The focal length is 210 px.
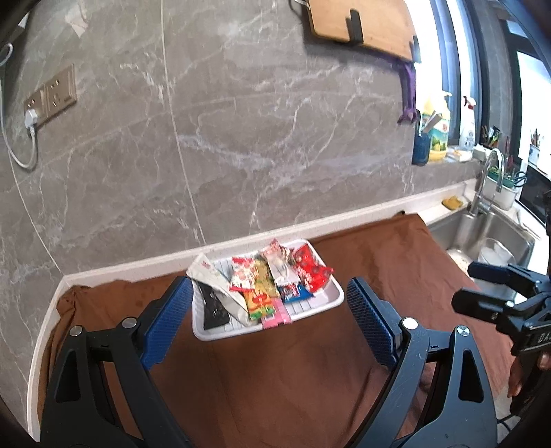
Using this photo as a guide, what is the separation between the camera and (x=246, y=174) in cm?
40.4

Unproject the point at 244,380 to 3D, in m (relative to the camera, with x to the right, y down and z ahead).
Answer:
(-0.037, 0.237, 0.257)

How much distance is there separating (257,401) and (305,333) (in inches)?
5.58

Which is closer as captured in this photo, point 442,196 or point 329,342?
point 329,342

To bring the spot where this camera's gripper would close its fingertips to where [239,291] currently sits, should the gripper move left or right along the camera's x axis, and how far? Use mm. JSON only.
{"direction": "left", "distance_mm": 50}

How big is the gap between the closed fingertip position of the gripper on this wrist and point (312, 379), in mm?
238

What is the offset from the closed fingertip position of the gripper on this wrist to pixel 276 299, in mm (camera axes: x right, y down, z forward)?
(13, 102, 231)

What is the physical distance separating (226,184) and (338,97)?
29.1 centimetres

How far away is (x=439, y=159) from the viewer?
569 millimetres

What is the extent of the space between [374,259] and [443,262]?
0.654 ft

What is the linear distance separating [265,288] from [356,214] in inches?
12.35

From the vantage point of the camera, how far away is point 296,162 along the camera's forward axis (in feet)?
1.385

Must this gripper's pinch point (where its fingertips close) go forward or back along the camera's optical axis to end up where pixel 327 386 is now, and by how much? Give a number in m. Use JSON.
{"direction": "forward", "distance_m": 0.104}

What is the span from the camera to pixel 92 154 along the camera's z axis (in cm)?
28.5

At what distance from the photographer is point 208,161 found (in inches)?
14.59

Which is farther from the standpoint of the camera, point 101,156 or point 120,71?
point 101,156

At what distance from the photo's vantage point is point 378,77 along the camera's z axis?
14.22 inches

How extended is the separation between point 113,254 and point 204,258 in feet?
0.754

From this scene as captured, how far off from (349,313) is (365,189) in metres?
0.316

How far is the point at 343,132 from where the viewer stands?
41.6 centimetres

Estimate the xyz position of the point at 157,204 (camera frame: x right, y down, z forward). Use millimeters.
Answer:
(-219, -34, 378)

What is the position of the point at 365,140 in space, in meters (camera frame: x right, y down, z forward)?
(0.224, -0.190, 0.440)

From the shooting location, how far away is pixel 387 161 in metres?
0.489

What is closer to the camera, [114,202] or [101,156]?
[101,156]

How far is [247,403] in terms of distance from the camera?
0.731ft

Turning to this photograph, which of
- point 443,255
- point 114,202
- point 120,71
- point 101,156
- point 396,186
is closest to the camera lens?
point 120,71

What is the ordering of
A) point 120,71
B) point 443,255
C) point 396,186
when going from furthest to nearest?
point 396,186 → point 443,255 → point 120,71
